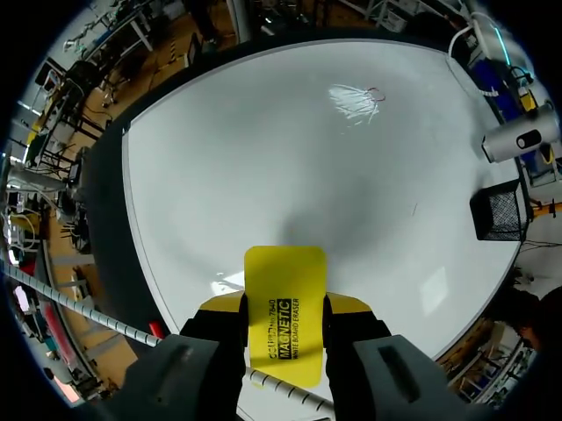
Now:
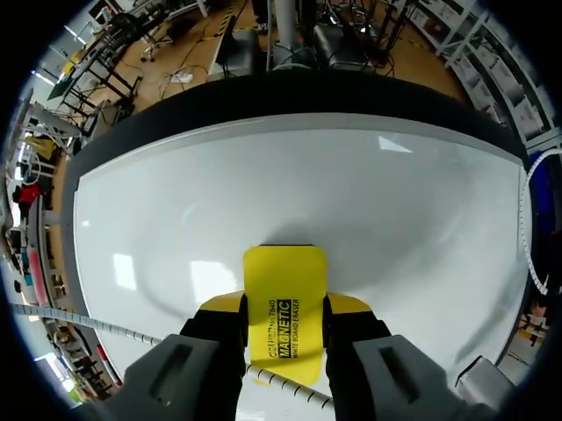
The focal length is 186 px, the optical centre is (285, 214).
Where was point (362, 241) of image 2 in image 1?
[370, 71]
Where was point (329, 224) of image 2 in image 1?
[353, 66]
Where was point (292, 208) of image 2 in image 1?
[335, 63]
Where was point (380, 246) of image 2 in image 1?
[379, 73]
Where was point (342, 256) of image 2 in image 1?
[366, 75]
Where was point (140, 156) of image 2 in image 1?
[226, 67]
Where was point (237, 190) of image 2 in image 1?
[307, 61]
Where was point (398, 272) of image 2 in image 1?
[394, 82]
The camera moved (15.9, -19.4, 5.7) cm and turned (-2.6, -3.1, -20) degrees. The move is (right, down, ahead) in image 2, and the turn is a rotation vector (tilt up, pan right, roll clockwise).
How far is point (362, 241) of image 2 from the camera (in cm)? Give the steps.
Match in image 1: (370, 71)
Lens distortion: too large to triangulate
Depth by eye ≈ 12.9 cm
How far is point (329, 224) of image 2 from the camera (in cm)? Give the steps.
Match in image 1: (353, 66)
Lens distortion: too large to triangulate
Depth by eye ≈ 13.1 cm
